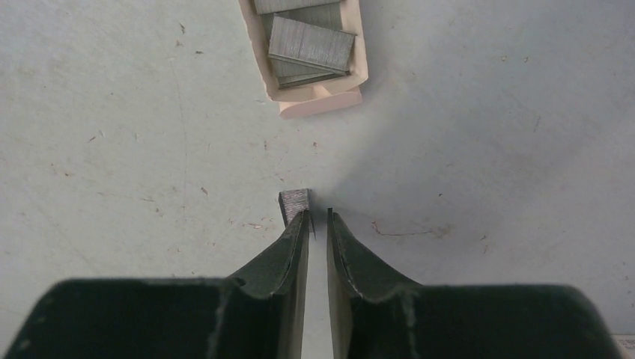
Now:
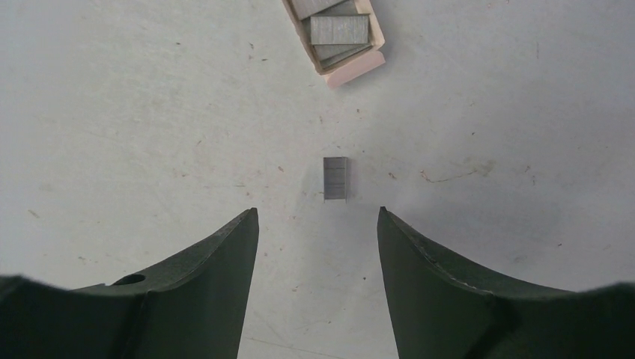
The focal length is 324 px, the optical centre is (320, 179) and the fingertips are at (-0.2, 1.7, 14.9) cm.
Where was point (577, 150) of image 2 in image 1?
[536, 229]
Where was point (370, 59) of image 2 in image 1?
[343, 98]
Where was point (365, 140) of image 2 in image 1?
[316, 178]
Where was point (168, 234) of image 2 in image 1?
[41, 237]
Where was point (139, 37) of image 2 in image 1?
out of view
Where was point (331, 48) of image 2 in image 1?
[294, 65]
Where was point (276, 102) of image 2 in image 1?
[209, 112]
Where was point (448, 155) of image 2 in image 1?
[406, 211]
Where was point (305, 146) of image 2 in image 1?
[240, 171]
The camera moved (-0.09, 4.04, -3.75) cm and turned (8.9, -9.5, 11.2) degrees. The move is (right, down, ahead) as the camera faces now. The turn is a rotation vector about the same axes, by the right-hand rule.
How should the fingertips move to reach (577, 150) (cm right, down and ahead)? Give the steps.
Match in image 1: (536, 229)
Lens distortion: small
With the camera's turn undone = (536, 229) rotated by (-8.9, 9.5, -11.2) degrees = (645, 236)
Shift in y = 236 − 150 = 86 px
Pixels from centre = 236 − 179 = 57 px
Depth = (focal length × move down − pixels from centre × move ahead) ÷ shift = (324 × 4.04 − 57 × (-3.75)) ÷ 86 = (1308.96 − (-213.75)) ÷ 86 = 1522.71 ÷ 86 = 17.7 cm
Right of the camera ≈ 14.3 cm
Down from the camera ≈ -1.6 cm
From the fingertips = (right, down, depth) − fingertips = (14.3, -1.6, 17.7) − (-0.2, 1.7, 14.9) = (14.5, -3.3, 2.8) cm
Between the fingers? no
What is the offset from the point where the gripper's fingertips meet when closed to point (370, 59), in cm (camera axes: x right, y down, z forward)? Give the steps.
Match in image 1: (343, 98)
Lens distortion: small
With the camera's turn undone = (343, 98) rotated by (-8.9, 9.5, -11.2) degrees = (385, 140)
Shift in y = 140 − 59 = 81 px
Pixels from centre = 140 − 179 = -39 px
Depth = (focal length × move down − pixels from centre × move ahead) ÷ shift = (324 × 4.04 − (-39) × (-3.75)) ÷ 81 = (1308.96 − 146.25) ÷ 81 = 1162.71 ÷ 81 = 14.4 cm
Right of the camera = (x − centre x) × depth ÷ focal length = (370 − 320) × 14.4 ÷ 324 = 2.2 cm
Down from the camera = (y − centre y) × depth ÷ focal length = (59 − 179) × 14.4 ÷ 324 = -5.3 cm
From the fingertips = (right, down, depth) − fingertips = (2.2, -5.3, 14.4) − (-0.2, 1.7, 14.9) = (2.4, -7.0, -0.5) cm
Between the fingers? no
